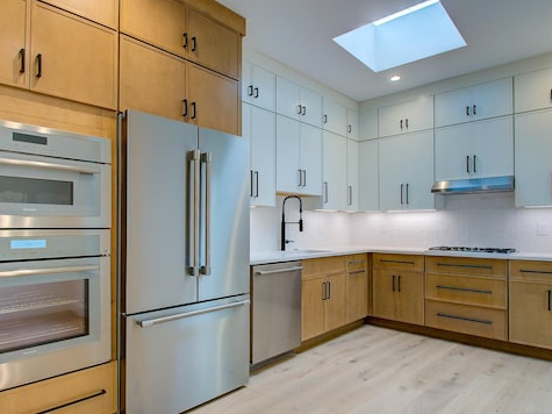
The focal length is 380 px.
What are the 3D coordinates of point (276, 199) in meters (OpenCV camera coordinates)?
(0.01, -0.08, 4.09)

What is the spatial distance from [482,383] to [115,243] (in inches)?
110

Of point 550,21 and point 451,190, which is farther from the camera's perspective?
point 451,190

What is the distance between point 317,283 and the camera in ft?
12.1

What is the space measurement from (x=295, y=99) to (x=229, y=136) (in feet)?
5.24

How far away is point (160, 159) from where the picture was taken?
2358 mm

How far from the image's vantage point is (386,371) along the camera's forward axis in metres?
3.08

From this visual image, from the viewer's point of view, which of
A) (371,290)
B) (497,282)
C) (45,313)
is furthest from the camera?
(371,290)

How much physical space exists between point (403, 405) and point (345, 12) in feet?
9.40

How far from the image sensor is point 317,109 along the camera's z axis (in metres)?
4.40

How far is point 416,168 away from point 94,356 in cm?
377

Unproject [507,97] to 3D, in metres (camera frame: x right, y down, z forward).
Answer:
(2.37, -1.13, 3.82)

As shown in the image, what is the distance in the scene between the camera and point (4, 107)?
1885mm

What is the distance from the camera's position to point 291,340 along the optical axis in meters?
3.34

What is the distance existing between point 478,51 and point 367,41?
1.05 meters

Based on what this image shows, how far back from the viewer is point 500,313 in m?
3.51

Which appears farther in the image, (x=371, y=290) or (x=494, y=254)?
(x=371, y=290)

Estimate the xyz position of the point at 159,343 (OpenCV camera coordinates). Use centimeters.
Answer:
(-69, 81, 231)

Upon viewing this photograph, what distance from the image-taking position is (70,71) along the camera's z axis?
81.4 inches

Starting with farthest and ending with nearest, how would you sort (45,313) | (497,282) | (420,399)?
(497,282)
(420,399)
(45,313)

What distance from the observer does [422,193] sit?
4427 mm

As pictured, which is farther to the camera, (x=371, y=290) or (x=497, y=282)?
(x=371, y=290)

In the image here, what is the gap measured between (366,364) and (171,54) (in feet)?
9.38
